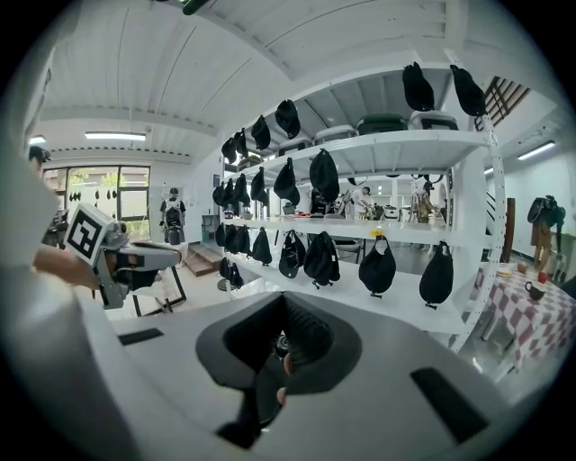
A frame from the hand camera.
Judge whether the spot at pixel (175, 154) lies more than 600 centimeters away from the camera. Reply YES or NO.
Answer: NO
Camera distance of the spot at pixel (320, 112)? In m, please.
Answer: 0.856 meters, roughly.
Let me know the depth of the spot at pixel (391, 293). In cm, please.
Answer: Its depth is about 65.5 centimeters.
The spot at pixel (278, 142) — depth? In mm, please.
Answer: Estimated at 1378 millimeters.
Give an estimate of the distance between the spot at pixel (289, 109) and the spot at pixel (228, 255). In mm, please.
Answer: I get 1361 millimeters.
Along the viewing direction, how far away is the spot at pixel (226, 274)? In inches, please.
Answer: 52.3 inches from the camera.
